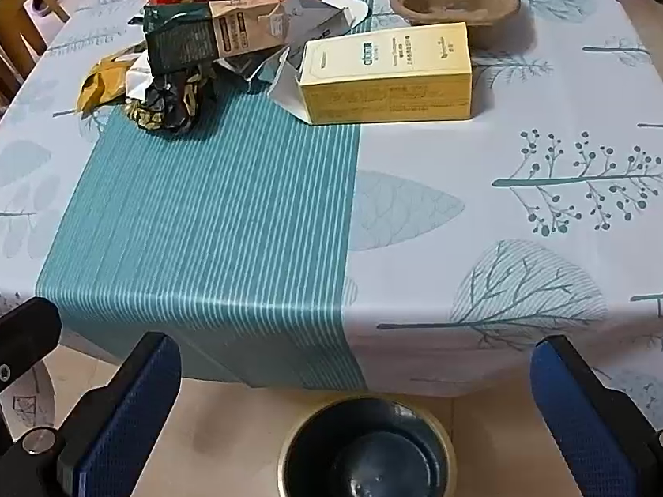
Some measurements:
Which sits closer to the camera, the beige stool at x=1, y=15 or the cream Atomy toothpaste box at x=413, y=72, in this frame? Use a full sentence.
The beige stool at x=1, y=15 and the cream Atomy toothpaste box at x=413, y=72 differ in depth, and the closer of them is the cream Atomy toothpaste box.
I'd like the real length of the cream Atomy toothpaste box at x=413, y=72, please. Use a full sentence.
Tip to tip, the cream Atomy toothpaste box at x=413, y=72 measures about 114 mm.
